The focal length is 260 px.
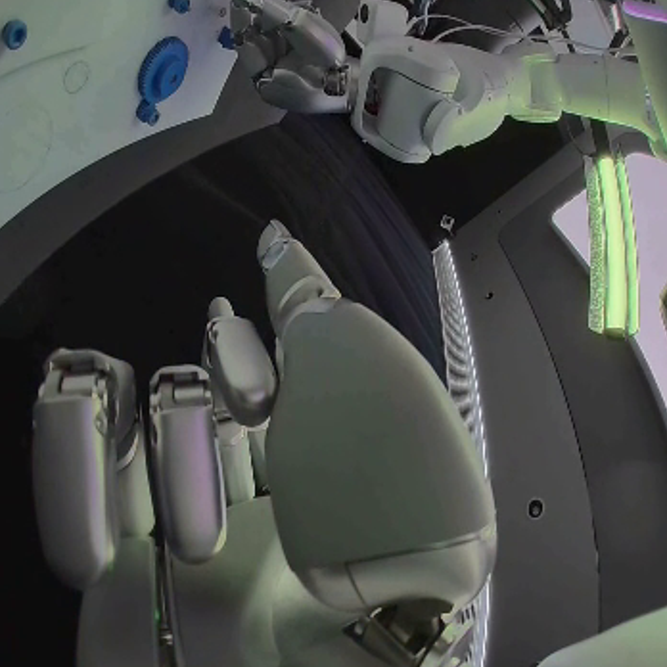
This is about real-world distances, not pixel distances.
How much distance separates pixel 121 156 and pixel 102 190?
0.042m

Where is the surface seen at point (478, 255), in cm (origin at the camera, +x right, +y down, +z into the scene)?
(141.7, -60.0, 230.0)

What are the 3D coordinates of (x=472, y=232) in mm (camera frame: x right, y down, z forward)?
(1532, -871, 2569)

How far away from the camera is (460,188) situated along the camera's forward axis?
8.495 feet

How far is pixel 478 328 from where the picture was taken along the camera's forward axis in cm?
182.1

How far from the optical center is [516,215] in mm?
2188

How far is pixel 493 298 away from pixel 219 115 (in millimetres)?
2102

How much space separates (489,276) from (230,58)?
2310 millimetres

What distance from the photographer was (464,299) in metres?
2.114

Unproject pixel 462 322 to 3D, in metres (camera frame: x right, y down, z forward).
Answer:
(1.048, -0.072, 1.975)

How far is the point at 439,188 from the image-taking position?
2616mm

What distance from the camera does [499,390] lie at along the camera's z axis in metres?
1.415

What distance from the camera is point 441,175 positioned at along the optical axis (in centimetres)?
255.5

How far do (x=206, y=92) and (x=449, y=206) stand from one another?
9.737 feet

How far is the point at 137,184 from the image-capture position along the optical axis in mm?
278

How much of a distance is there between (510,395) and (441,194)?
6.553 ft

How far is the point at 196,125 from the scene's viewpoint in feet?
1.062

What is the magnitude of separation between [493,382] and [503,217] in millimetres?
1657
